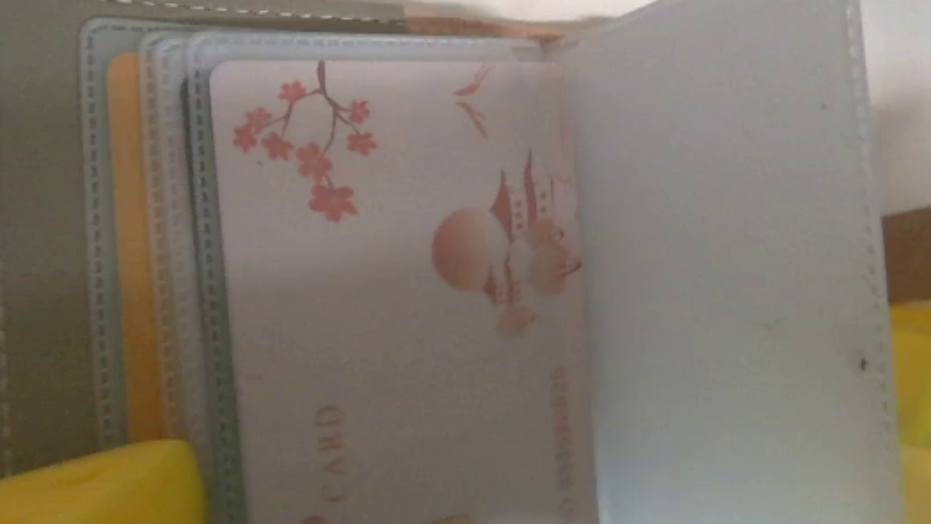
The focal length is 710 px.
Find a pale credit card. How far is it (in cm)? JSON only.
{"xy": [382, 379], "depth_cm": 10.3}
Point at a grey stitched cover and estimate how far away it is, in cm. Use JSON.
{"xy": [27, 233], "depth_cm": 9.0}
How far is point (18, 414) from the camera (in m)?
0.088
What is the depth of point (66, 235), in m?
0.092
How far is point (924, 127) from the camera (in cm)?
19.5
